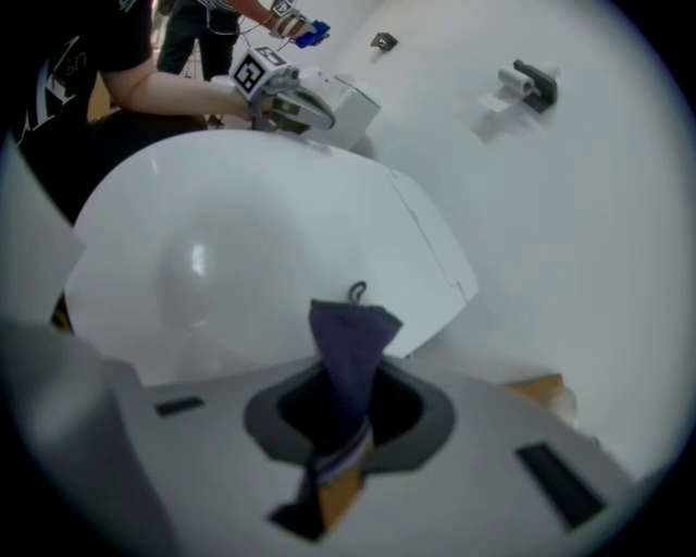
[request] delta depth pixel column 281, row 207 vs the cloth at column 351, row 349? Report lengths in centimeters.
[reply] 7.6 centimetres
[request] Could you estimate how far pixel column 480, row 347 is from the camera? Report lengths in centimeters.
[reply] 46.4 centimetres
